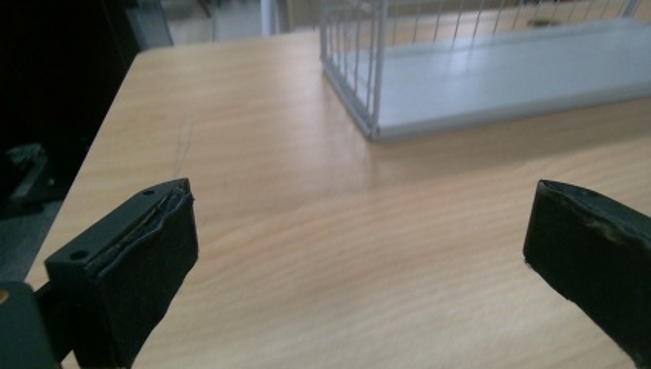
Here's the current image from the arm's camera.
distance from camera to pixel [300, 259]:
189 millimetres
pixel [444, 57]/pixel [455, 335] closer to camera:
pixel [455, 335]
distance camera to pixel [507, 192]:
225 millimetres
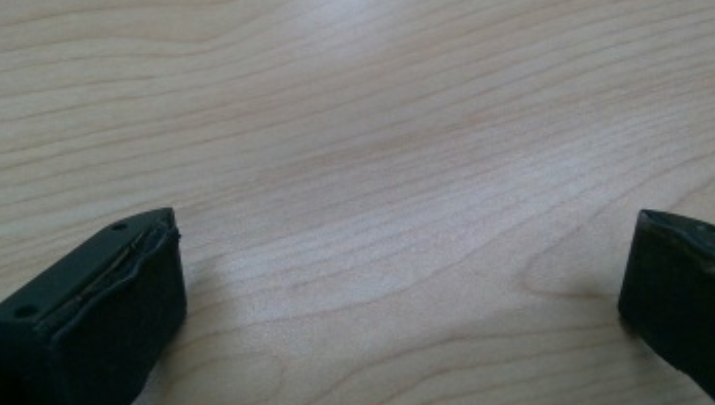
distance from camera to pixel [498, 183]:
116 millimetres
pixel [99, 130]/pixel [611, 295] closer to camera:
pixel [611, 295]
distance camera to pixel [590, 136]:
122 millimetres
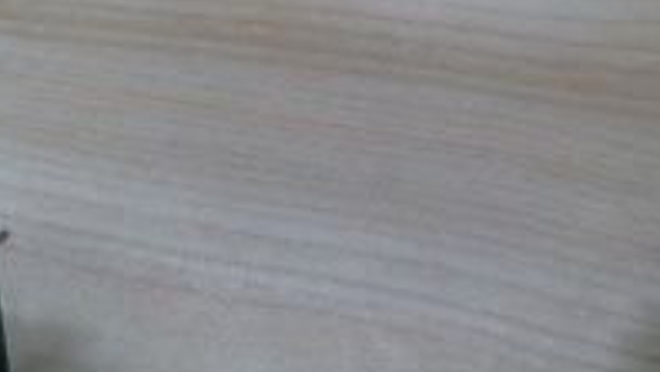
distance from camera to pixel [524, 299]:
119 millimetres
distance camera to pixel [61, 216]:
124 millimetres
